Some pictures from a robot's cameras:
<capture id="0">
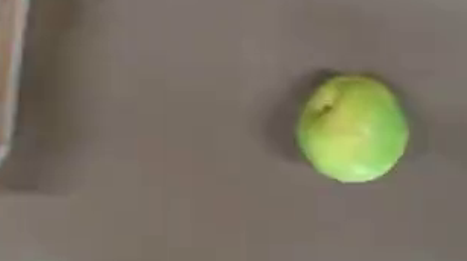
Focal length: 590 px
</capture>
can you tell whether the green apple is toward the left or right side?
right
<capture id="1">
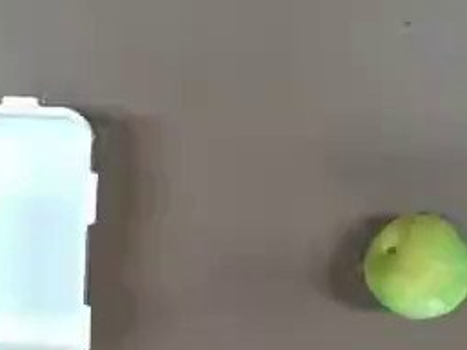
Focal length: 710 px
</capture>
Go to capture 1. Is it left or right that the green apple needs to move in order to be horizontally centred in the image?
left
